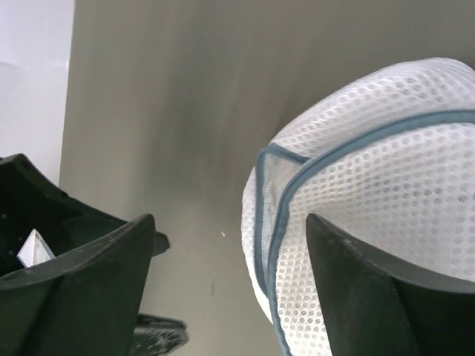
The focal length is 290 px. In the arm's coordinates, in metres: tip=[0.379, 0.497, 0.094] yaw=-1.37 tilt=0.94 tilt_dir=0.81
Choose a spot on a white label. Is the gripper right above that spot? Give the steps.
White label: at (35, 252)
Where the gripper would land: (262, 208)
Error right in the picture ~ -0.118 m
Error up in the picture ~ -0.032 m
Picture right, in the arm's axes = (cos(yaw), sin(yaw)) = (cos(-1.37), sin(-1.37)) = (0.199, -0.980)
Picture up, in the arm's axes = (-sin(yaw), cos(yaw)) = (0.980, 0.199)
Move = error right * picture right + error up * picture up = -0.118 * (0.199, -0.980) + (-0.032) * (0.980, 0.199) = (-0.055, 0.109) m
Goal = tip + move = (0.379, 0.497) + (-0.055, 0.109) = (0.324, 0.606) m
Distance to move = sqrt((-0.055)**2 + 0.109**2) = 0.122 m
Lined up (within 0.02 m)? 0.122 >= 0.02, so no
